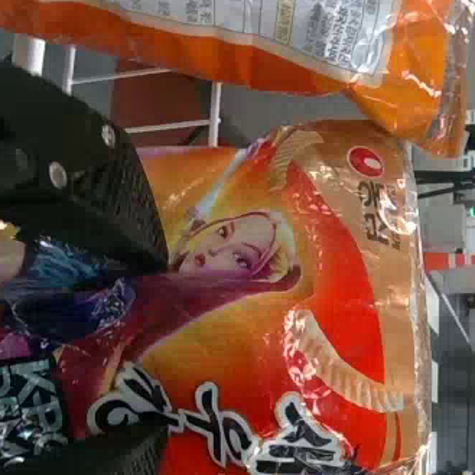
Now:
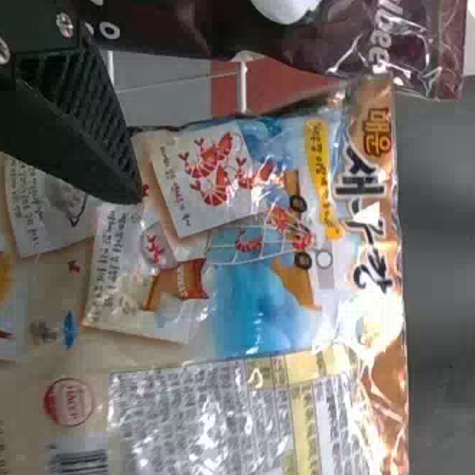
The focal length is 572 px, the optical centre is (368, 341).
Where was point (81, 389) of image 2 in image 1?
out of view
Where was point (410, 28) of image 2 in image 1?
out of view
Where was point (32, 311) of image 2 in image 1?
out of view
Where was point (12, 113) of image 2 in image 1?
on the gripper
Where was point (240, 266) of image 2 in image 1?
out of view
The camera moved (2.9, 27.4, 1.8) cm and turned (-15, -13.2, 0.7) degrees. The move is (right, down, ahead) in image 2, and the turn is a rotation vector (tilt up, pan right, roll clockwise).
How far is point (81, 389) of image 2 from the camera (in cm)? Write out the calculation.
Match in image 1: out of view, so can't triangulate
Estimated depth ≈ 18.1 cm
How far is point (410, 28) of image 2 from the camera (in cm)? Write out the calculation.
Match in image 1: out of view, so can't triangulate
Estimated depth ≈ 20.1 cm
